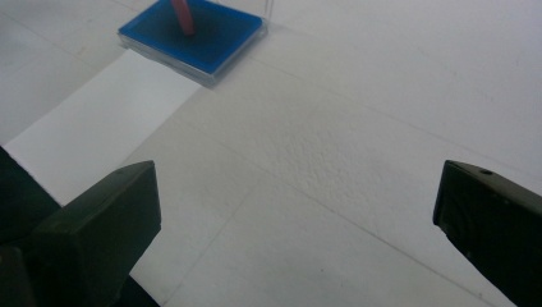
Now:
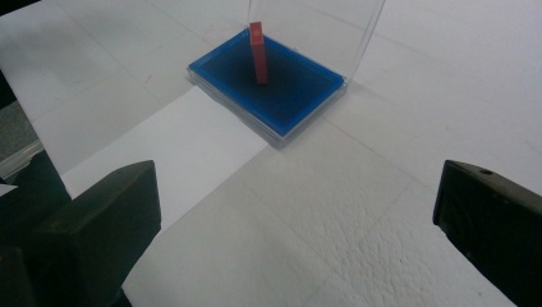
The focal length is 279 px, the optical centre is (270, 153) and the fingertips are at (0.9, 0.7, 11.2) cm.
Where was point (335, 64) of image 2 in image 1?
[254, 9]
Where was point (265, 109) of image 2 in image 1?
[193, 54]
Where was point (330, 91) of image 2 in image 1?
[251, 31]
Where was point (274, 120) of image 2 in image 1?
[201, 62]
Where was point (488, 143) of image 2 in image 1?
[390, 55]
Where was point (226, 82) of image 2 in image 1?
[155, 38]
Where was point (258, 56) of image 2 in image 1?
[183, 12]
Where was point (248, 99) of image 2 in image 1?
[177, 49]
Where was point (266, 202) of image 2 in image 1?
[203, 131]
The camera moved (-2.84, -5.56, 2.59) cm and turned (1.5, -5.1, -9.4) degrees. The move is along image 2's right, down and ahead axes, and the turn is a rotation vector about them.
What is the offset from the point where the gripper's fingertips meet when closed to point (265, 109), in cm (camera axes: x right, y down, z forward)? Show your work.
In image 1: (193, 54)
Lens distortion: small
Without the rotation = (193, 54) rotated by (-1.5, 5.1, 9.4) degrees = (236, 55)
Disparity in y = 55 - 109 = -54 px
Pixels from centre = 55 - 153 = -98 px
Depth = (focal length × move down - pixels from centre × move ahead) / disparity = (279 × (-5.56) - (-98) × 2.59) / (-54) = (-1551.24 - (-253.82)) / (-54) = -1297.42 / (-54) = 24.0 cm
Right of the camera = (x - centre x) × depth / focal length = (265 - 270) × 24.0 / 279 = -0.4 cm
Down from the camera = (y - centre y) × depth / focal length = (109 - 153) × 24.0 / 279 = -3.8 cm
Offset = (right, down, depth) - fingertips = (-0.4, -3.8, 24.0) - (0.9, 0.7, 11.2) = (-1.3, -4.5, 12.8) cm
Would the fingertips close on that exact spot? no
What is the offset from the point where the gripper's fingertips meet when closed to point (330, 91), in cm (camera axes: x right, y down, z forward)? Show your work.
In image 1: (251, 31)
Lens distortion: small
Without the rotation = (251, 31) rotated by (-1.5, 5.1, 9.4) degrees = (295, 40)
Disparity in y = 40 - 91 = -51 px
Pixels from centre = 40 - 153 = -113 px
Depth = (focal length × move down - pixels from centre × move ahead) / disparity = (279 × (-5.56) - (-113) × 2.59) / (-51) = (-1551.24 - (-292.67)) / (-51) = -1258.57 / (-51) = 24.7 cm
Right of the camera = (x - centre x) × depth / focal length = (330 - 270) × 24.7 / 279 = 5.3 cm
Down from the camera = (y - centre y) × depth / focal length = (91 - 153) × 24.7 / 279 = -5.5 cm
Offset = (right, down, depth) - fingertips = (5.3, -5.5, 24.7) - (0.9, 0.7, 11.2) = (4.4, -6.2, 13.5) cm
Would the fingertips close on that exact spot? no
